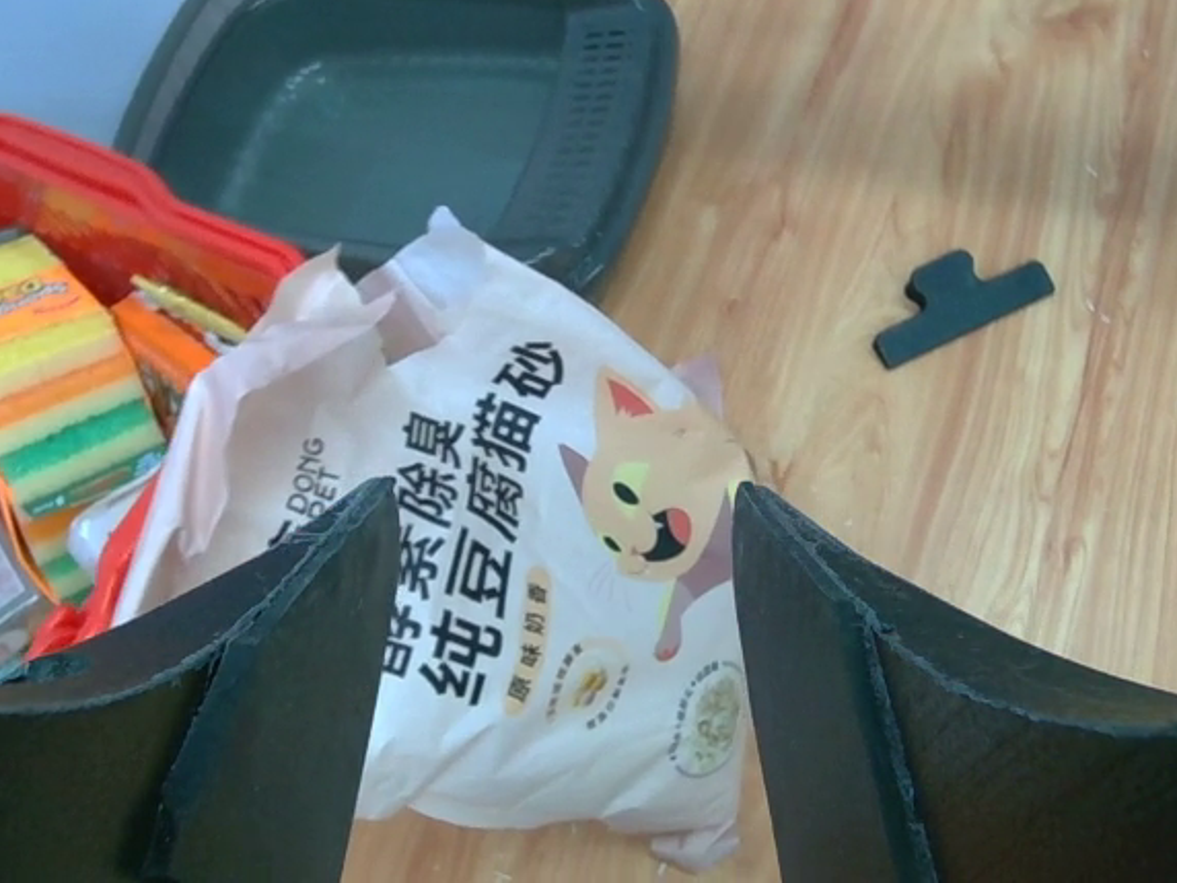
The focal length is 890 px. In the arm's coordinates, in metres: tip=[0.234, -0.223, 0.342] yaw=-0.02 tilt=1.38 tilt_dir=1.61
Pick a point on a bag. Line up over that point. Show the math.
Bag: at (443, 377)
Where the gripper would land: (762, 735)
Gap right in the image ~ -0.094 m
Gap up in the image ~ 0.113 m
Image right, in the arm's axes = (cos(yaw), sin(yaw)) = (cos(-0.02), sin(-0.02)) = (1.000, -0.020)
Image up, in the arm's axes = (-sin(yaw), cos(yaw)) = (0.020, 1.000)
Move = gap right * image right + gap up * image up = -0.094 * (1.000, -0.020) + 0.113 * (0.020, 1.000) = (-0.092, 0.115) m
New position = tip + move = (0.234, -0.223) + (-0.092, 0.115) = (0.142, -0.108) m
Distance to move = sqrt((-0.092)**2 + 0.115**2) = 0.147 m
Lined up before the move (within 0.02 m)? 0.147 >= 0.02, so no
